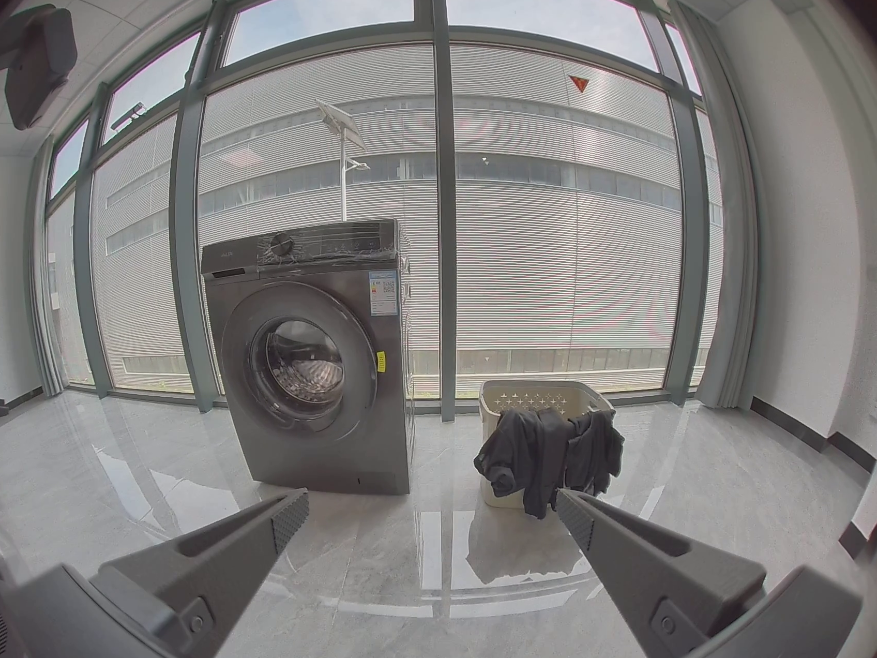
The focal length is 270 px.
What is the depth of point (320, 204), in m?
1.168
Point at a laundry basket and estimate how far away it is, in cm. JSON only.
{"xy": [568, 397], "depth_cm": 87.0}
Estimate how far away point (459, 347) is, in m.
1.370
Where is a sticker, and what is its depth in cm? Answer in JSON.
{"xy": [381, 281], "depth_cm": 63.3}
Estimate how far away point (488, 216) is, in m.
1.178
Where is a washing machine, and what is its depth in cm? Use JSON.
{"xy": [306, 306], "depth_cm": 65.2}
